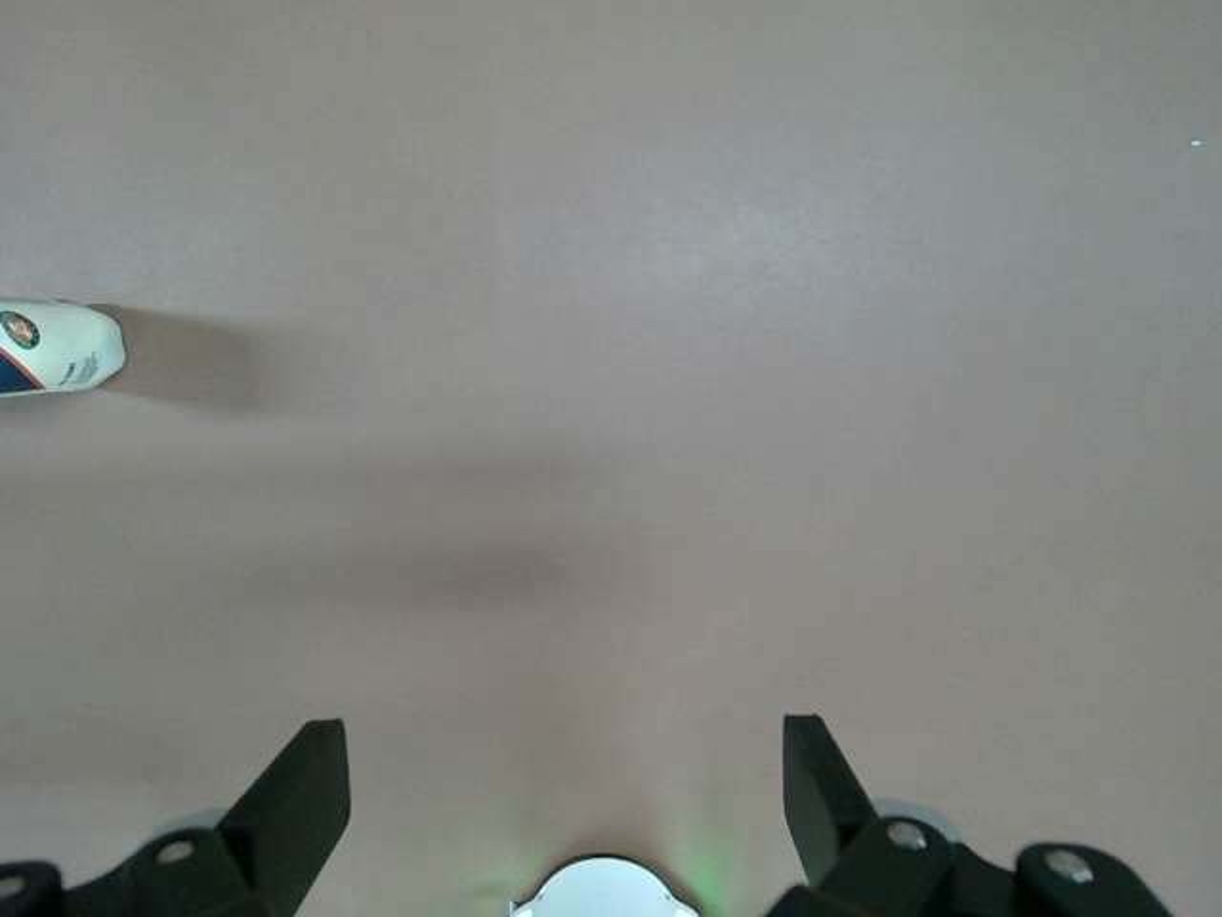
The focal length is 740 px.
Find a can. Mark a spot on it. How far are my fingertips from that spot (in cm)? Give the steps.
Where the fingertips would meet: pixel (567, 730), depth ≈ 16.4 cm
Can: pixel (56, 348), depth ≈ 55.5 cm
Ahead = object depth − fingertip depth = 55.5 − 16.4 = 39.1 cm
Right of the fingertips ≈ -41.4 cm
Down from the fingertips ≈ -14.5 cm
Distance = √(ahead² + right² + down²) = √(39.1² + (-41.4)² + (-14.5)²) = 58.8 cm
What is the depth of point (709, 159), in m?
0.612
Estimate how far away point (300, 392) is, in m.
0.652
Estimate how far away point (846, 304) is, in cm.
63.3
